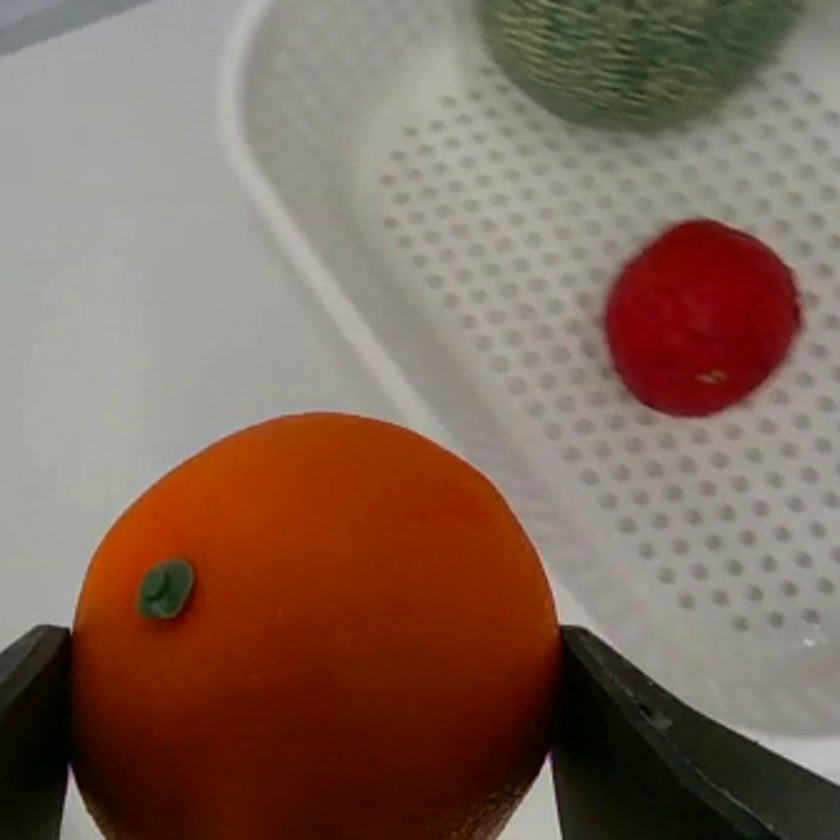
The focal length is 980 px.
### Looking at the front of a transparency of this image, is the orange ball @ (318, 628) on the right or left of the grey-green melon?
Left

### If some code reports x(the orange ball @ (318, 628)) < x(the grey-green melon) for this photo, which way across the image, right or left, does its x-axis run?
Right

